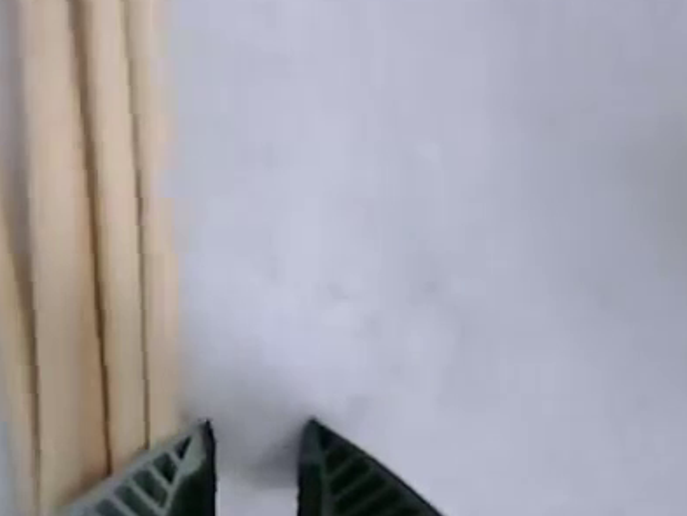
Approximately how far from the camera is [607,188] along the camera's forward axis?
123 millimetres

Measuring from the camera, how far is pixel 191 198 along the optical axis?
120mm

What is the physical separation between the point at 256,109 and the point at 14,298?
47 mm

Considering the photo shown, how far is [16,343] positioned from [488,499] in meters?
0.083

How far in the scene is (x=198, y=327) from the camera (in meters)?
0.126

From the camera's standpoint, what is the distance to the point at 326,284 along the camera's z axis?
0.411ft

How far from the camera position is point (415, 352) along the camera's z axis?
129 millimetres

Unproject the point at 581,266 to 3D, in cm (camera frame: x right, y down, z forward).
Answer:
(3.6, 0.2, 12.6)

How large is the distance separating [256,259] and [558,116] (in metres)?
0.049

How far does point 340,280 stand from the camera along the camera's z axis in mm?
125

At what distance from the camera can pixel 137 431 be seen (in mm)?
127

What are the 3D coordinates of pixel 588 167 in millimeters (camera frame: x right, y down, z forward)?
(36, -13, 122)

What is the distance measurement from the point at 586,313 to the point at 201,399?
63mm

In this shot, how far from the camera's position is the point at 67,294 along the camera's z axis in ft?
0.382

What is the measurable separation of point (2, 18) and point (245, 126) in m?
0.038

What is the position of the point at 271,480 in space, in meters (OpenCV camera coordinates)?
(-0.012, 0.039, 0.135)

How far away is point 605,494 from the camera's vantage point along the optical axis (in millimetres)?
138
